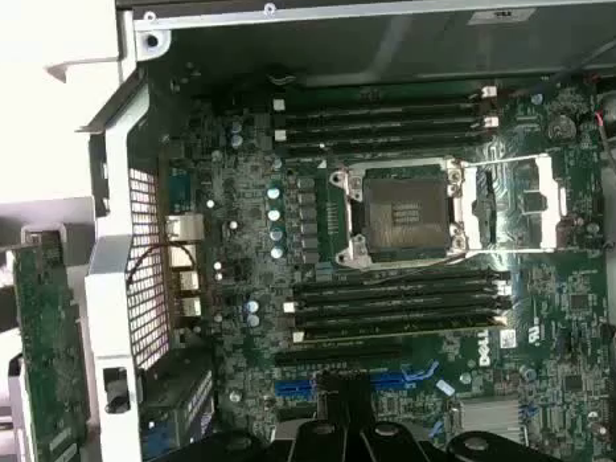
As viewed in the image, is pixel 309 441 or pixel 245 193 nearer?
pixel 309 441

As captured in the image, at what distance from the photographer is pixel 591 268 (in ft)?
1.206

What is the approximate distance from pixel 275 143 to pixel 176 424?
195 millimetres

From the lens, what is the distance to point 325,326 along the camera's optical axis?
0.364 meters

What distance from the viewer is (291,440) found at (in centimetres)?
10.5

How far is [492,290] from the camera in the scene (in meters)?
0.365

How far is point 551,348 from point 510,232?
8.9 cm

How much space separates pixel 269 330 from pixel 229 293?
0.038 meters

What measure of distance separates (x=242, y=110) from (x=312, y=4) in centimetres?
15.4

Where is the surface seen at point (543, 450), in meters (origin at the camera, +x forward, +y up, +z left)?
(0.368, -0.159, -0.170)

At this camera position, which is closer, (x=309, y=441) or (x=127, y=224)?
(x=309, y=441)

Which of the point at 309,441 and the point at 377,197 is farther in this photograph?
the point at 377,197

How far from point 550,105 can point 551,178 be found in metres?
0.077

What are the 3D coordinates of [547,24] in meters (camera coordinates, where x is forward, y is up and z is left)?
(0.270, 0.108, -0.126)

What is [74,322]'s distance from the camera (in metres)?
0.360

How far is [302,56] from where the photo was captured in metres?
0.298

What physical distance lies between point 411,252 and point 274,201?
0.103 m

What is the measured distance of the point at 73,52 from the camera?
21.9 centimetres

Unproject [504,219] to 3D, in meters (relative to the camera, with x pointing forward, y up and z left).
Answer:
(0.366, 0.008, -0.139)

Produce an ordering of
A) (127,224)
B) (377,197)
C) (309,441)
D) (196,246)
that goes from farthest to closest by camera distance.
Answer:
(377,197) > (196,246) > (127,224) > (309,441)

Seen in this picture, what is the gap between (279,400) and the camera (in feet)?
1.216

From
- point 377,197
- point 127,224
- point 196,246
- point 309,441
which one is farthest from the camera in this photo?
point 377,197

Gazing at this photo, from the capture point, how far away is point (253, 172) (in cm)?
36.8
